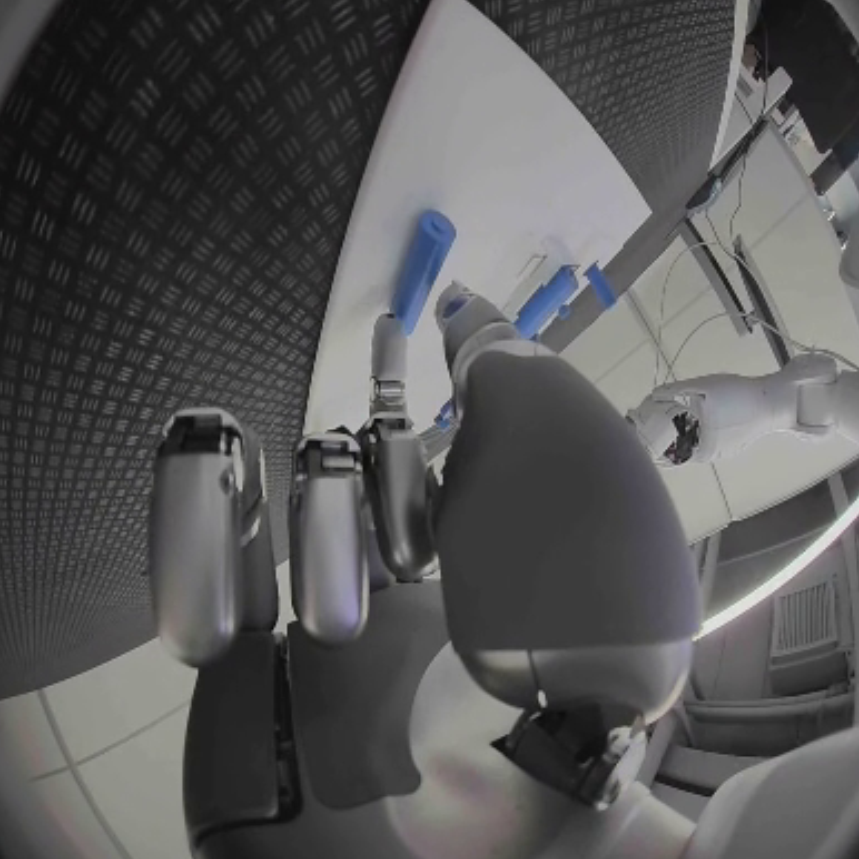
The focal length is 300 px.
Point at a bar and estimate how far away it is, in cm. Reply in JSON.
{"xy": [421, 270], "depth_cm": 10.9}
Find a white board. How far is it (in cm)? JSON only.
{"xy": [472, 110], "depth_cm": 7.7}
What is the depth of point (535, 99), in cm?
8.4
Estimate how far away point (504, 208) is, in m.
0.130
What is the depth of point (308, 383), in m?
0.155
